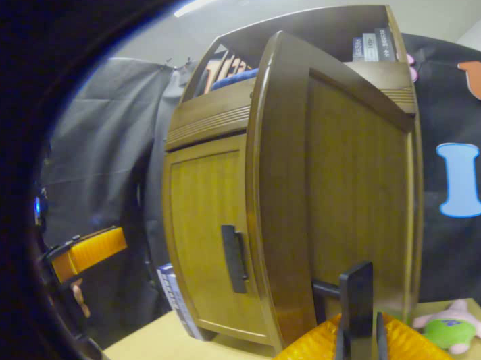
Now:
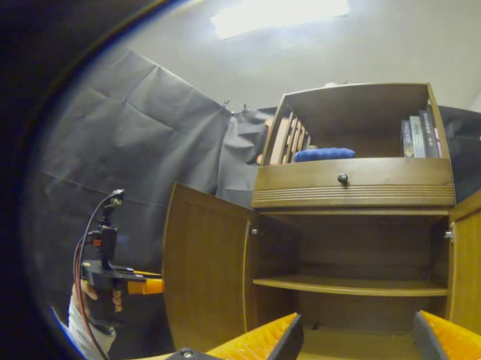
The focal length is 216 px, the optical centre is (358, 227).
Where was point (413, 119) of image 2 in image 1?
[366, 36]
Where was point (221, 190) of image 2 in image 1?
[159, 142]
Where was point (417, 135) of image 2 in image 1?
[370, 48]
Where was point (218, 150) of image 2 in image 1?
[156, 104]
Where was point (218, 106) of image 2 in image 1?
[159, 66]
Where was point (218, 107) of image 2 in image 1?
[159, 67]
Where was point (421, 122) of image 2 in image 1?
[376, 37]
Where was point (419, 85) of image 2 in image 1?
[375, 7]
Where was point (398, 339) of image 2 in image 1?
hidden
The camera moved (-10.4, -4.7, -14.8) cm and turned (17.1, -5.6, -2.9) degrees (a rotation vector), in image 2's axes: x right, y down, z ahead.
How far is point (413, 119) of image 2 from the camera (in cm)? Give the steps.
In image 1: (366, 36)
Lens distortion: too large to triangulate
Depth by eye: about 71.0 cm
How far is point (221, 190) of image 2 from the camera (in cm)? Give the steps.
In image 1: (159, 142)
Lens distortion: too large to triangulate
Depth by eye: about 85.4 cm
